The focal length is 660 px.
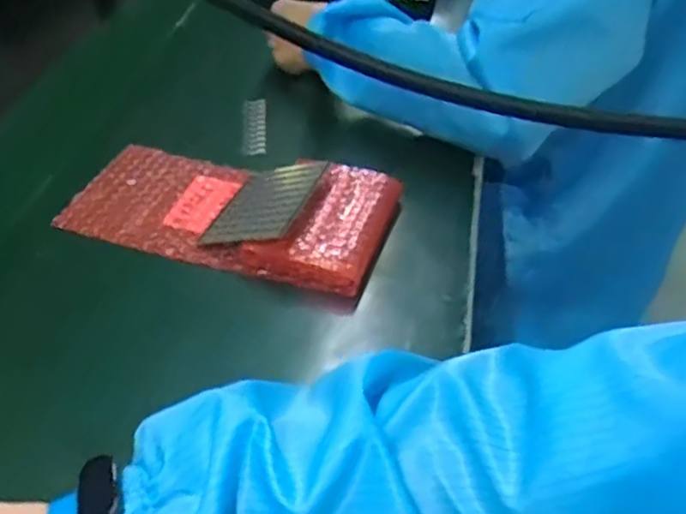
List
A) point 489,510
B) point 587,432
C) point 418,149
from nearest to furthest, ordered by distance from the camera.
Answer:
1. point 587,432
2. point 489,510
3. point 418,149

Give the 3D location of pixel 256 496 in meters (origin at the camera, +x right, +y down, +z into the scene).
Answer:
(-0.042, 0.117, 0.323)

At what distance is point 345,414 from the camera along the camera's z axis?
328 mm

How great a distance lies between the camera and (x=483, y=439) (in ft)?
1.010

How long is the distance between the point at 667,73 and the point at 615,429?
2.159ft

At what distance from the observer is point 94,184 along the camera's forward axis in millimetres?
594

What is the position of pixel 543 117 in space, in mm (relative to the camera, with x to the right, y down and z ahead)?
(52, -36, 172)

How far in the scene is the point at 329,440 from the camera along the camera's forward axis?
0.322 meters

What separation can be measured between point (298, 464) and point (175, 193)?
13.18 inches

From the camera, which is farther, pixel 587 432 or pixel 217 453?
pixel 217 453

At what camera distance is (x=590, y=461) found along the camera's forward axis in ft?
0.857

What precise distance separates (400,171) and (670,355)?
504 millimetres

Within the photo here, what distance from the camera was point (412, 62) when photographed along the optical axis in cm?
58.2

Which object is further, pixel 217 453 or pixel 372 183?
pixel 372 183

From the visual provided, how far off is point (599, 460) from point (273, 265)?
0.299 m

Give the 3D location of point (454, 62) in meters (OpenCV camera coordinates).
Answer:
(0.092, -0.161, 0.546)

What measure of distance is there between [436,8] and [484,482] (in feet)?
2.338

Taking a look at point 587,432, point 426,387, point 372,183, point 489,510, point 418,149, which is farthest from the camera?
point 418,149

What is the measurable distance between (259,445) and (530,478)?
0.419ft

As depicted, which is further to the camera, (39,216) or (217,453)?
(39,216)

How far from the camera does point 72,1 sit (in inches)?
53.79

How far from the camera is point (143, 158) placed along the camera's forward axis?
62.8 cm

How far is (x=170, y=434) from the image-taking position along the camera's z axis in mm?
339
